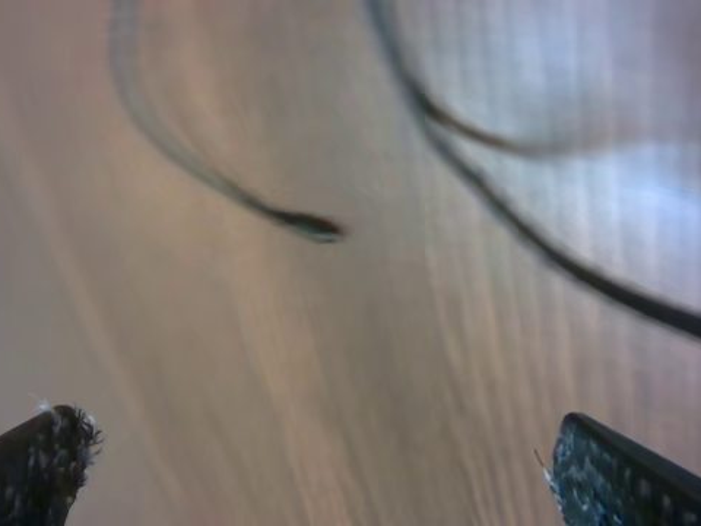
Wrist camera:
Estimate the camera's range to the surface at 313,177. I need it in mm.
245 mm

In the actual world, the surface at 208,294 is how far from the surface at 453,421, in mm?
207 mm

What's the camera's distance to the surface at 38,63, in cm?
37.6 cm

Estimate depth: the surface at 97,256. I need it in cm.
47.7 cm

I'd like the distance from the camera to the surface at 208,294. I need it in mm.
366 mm

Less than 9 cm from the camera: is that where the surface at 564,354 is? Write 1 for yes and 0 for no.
0

